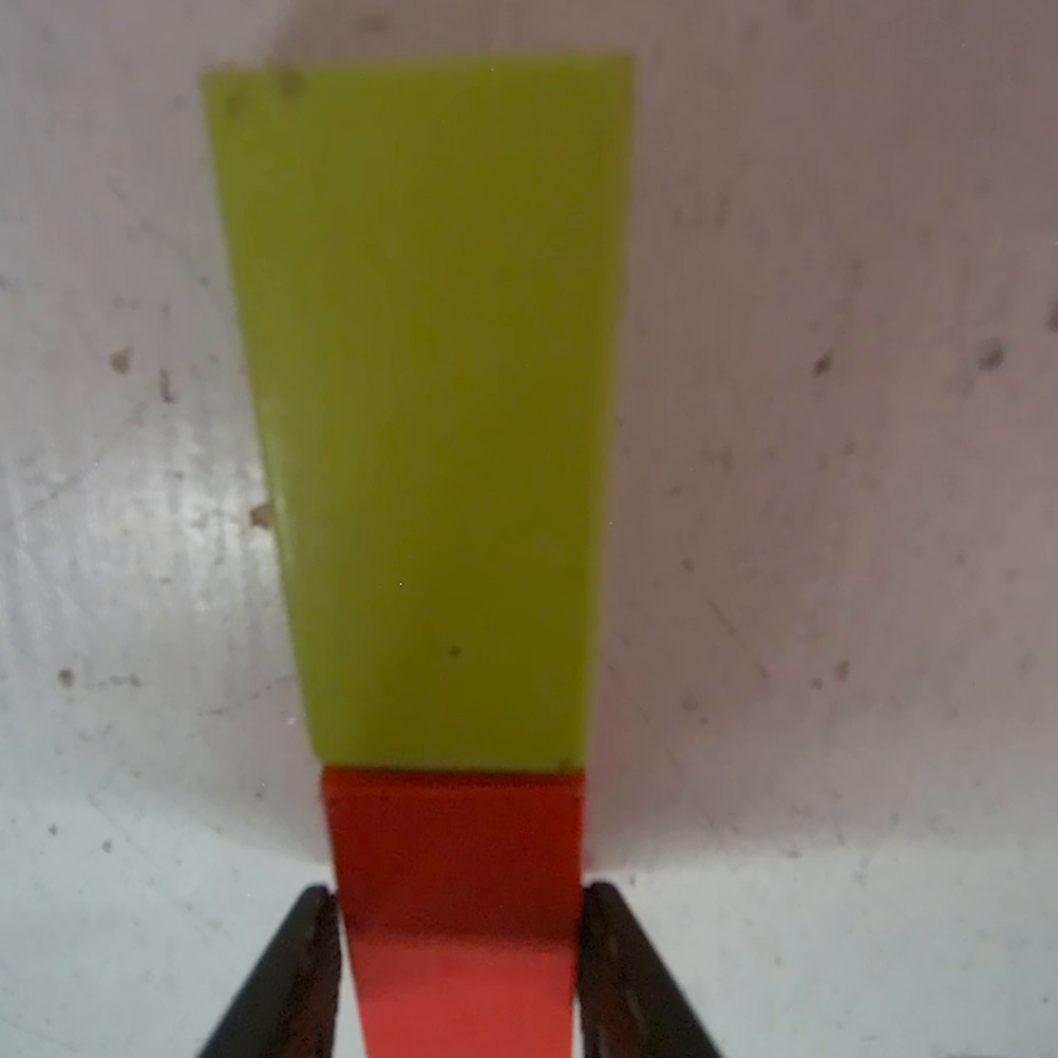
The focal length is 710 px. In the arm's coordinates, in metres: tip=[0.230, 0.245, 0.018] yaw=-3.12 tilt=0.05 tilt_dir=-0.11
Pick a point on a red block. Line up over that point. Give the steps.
Red block: at (461, 1019)
Going straight down, the gripper lands at: (474, 924)
Error right in the picture ≈ -0.001 m
Error up in the picture ≈ -0.011 m
Picture right, in the arm's axes = (cos(yaw), sin(yaw)) = (cos(-3.12), sin(-3.12)) = (-1.000, -0.022)
Picture up, in the arm's axes = (-sin(yaw), cos(yaw)) = (0.022, -1.000)
Move = error right × picture right + error up × picture up = -0.001 × (-1.000, -0.022) + (-0.011) × (0.022, -1.000) = (0.001, 0.011) m
Goal = tip + move = (0.230, 0.245) + (0.001, 0.011) = (0.231, 0.256) m
Length of the move = √(0.001² + 0.011²) = 0.011 m
Lined up already (within 0.02 m)? 0.011 < 0.02, so yes
